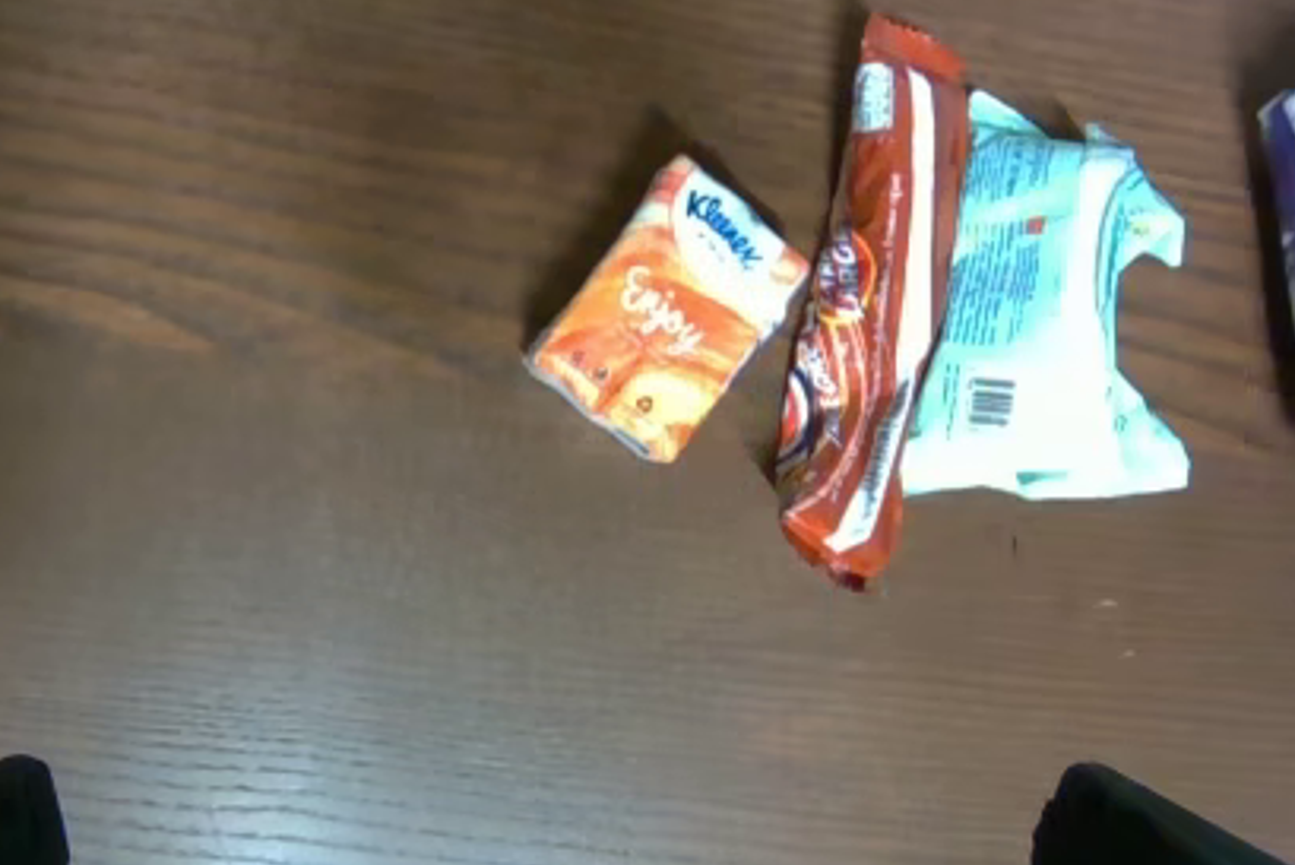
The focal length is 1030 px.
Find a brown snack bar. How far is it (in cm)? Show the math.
Pixel: (884, 264)
Opposite edges: (822, 565), (926, 37)
Apparent size = √((926 − 822)² + (565 − 37)²) = 538 px
True size ≈ 16.2 cm
Distance = focal length × true size ÷ apparent size = 1030 × 16.2 ÷ 538 = 31.0 cm
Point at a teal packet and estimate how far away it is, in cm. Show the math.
Pixel: (1036, 426)
Opposite edges: (1044, 499), (1062, 142)
Apparent size = √((1062 − 1044)² + (499 − 142)²) = 357 px
True size ≈ 10.4 cm
Distance = focal length × true size ÷ apparent size = 1030 × 10.4 ÷ 357 = 30.0 cm
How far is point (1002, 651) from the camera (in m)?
0.329
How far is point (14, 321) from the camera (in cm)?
29.6
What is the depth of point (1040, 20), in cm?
33.6
